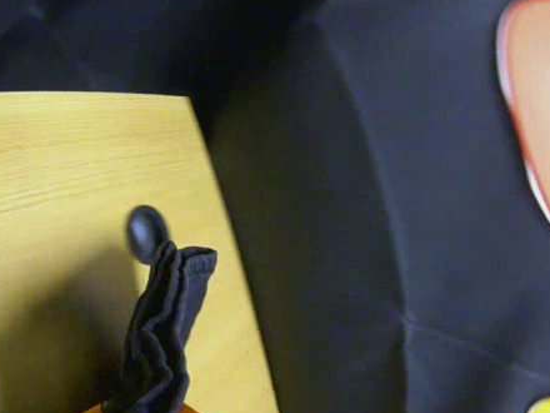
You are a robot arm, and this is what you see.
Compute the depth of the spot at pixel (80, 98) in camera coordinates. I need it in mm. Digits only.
310

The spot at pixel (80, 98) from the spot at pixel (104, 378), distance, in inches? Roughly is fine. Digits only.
11

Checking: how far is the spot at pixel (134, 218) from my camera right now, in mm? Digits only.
328

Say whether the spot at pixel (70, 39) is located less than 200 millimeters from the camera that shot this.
No

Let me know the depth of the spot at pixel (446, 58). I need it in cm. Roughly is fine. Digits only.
32

